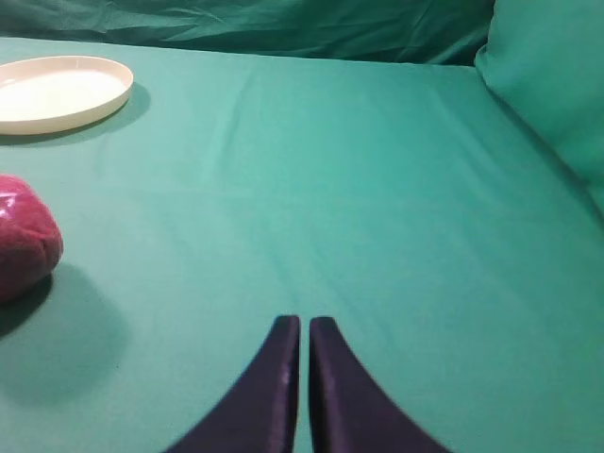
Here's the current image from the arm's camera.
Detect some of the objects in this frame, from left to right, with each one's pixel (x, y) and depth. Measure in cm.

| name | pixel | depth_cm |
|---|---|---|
| red apple | [31, 242] | 27.3 |
| beige plate | [41, 95] | 53.7 |

